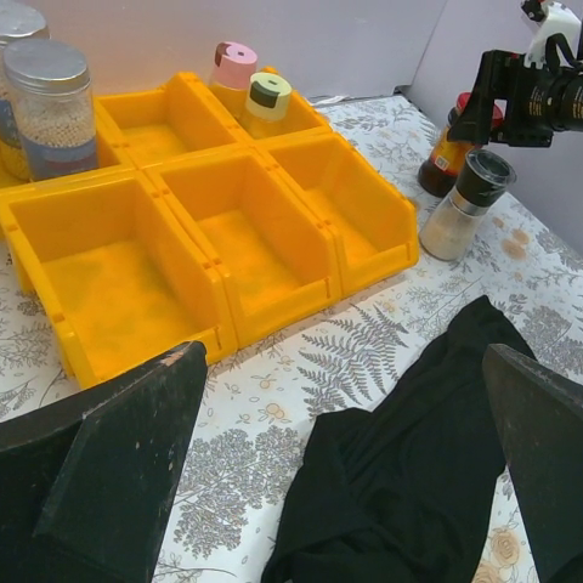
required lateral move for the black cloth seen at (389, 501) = right
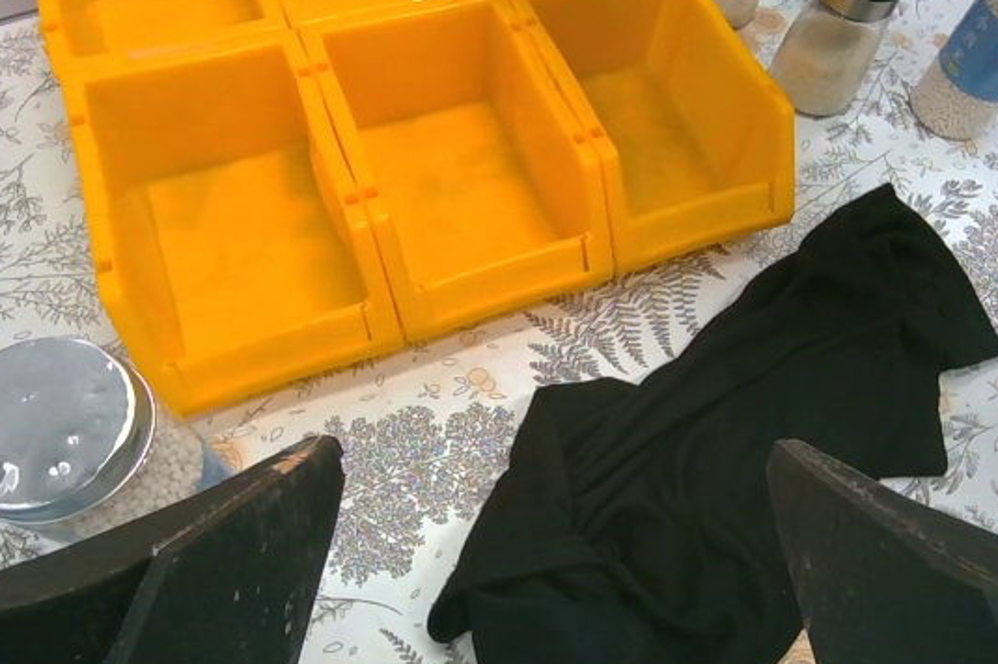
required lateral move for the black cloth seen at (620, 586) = right
